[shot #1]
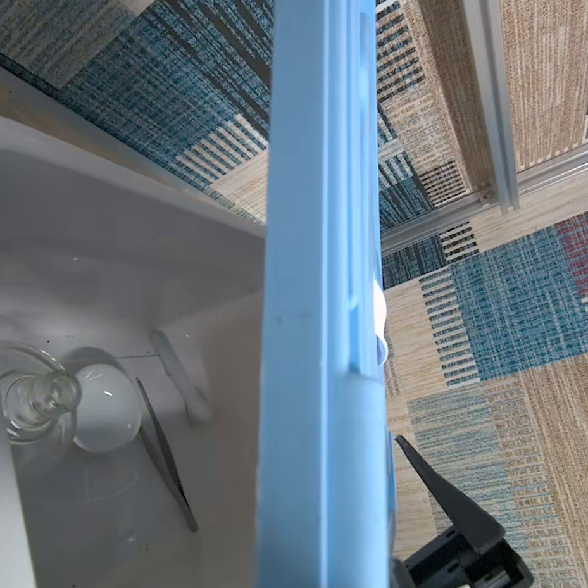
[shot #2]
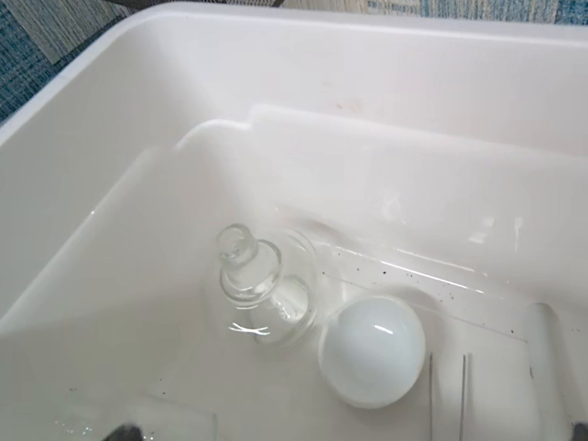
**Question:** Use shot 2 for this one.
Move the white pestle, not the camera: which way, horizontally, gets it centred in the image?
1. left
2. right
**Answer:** 1.

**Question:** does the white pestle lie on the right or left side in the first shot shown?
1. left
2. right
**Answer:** 1.

